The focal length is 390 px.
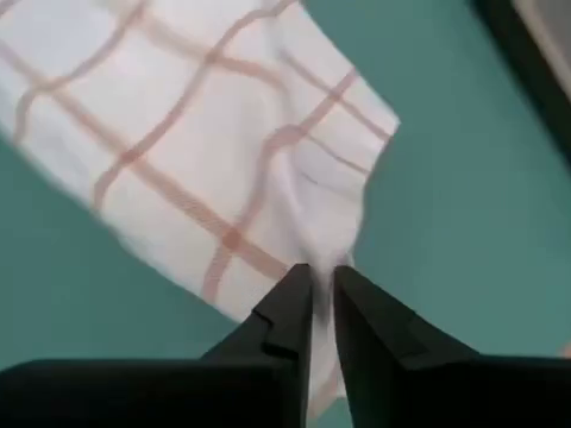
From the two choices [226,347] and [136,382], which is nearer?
[136,382]

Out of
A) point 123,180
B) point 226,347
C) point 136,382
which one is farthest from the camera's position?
point 123,180

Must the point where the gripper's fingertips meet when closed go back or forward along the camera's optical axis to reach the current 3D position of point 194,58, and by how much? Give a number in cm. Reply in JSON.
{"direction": "forward", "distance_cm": 12.5}

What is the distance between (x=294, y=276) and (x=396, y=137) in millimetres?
236

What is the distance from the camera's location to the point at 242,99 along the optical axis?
0.762 feet

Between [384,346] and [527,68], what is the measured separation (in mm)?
328

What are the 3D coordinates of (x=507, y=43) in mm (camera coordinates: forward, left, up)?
(308, -176, 136)

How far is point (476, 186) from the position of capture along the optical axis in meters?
0.306

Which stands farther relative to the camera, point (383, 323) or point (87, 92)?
point (87, 92)

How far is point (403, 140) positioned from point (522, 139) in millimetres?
99

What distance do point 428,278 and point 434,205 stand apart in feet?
0.188

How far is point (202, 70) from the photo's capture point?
0.234 metres

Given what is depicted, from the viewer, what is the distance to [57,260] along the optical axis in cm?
26.9

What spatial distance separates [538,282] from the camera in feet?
1.005

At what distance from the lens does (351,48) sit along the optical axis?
0.985 ft

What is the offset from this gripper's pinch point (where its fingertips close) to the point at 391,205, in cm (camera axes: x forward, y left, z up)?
(19.0, -7.1, 2.6)

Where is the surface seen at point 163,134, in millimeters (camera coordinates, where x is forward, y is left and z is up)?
(231, 72, 47)

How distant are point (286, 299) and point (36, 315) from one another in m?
0.267

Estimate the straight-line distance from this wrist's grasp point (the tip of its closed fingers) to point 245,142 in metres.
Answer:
0.138

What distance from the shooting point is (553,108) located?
0.307m

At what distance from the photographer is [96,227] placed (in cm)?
27.1

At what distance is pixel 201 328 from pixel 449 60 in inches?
11.01

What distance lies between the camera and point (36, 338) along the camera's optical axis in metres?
0.272

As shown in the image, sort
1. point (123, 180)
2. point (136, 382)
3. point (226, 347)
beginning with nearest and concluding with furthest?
point (136, 382) → point (226, 347) → point (123, 180)

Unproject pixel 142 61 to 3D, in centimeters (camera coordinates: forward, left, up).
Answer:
(23.4, 8.6, 9.2)

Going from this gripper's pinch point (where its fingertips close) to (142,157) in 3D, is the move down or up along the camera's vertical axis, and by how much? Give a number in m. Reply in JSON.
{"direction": "up", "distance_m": 0.053}

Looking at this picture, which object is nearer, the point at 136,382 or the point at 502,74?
the point at 136,382
